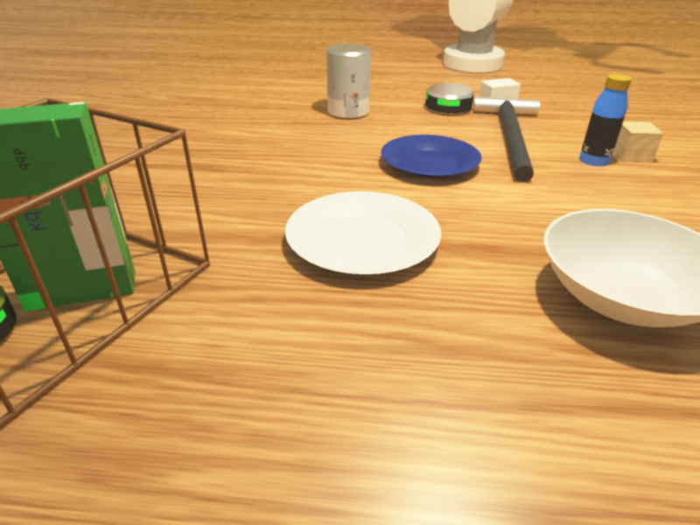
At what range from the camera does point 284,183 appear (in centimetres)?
69.0

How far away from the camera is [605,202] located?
2.139 ft

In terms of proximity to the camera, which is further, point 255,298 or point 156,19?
point 156,19

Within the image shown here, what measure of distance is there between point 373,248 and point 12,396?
1.144 ft

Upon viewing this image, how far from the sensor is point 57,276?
0.46 metres

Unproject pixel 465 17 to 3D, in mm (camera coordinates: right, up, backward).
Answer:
(244, 517, -1080)

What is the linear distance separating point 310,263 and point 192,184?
0.14 meters

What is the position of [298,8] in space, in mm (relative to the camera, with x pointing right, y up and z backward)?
(-177, 877, -1767)

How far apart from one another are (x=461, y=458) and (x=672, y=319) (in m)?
0.21

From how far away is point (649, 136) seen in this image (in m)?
0.73

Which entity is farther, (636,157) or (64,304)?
(636,157)

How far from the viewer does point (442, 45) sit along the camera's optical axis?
134.2cm

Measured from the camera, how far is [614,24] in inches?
62.28

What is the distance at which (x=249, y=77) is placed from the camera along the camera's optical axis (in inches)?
42.94

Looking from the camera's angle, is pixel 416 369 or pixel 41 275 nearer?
pixel 416 369

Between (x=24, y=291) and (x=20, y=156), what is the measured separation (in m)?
0.13

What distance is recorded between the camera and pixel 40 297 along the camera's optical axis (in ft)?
1.54
